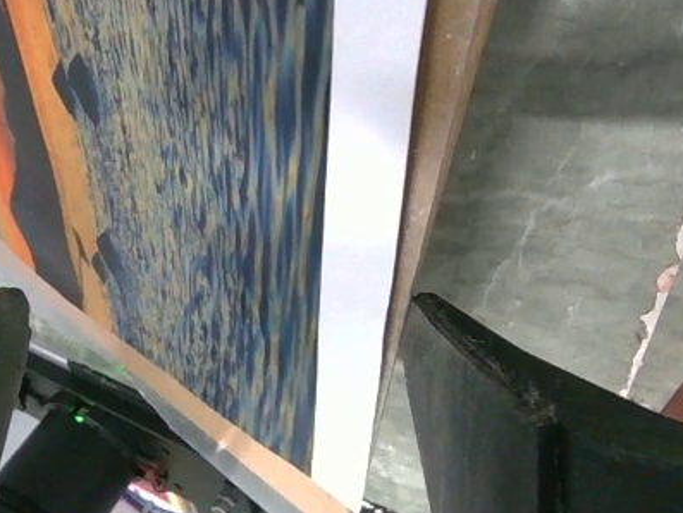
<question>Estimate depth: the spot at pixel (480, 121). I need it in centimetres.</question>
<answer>roughly 17.7 centimetres</answer>
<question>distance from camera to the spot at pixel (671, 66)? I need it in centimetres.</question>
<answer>roughly 15.0 centimetres</answer>
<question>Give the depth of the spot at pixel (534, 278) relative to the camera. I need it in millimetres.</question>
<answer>roughly 206 millimetres</answer>
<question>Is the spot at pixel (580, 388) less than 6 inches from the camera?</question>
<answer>yes</answer>
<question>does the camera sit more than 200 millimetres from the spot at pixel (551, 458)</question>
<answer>no</answer>
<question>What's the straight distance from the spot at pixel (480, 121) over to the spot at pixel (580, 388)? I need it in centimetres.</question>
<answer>roughly 9.4 centimetres</answer>
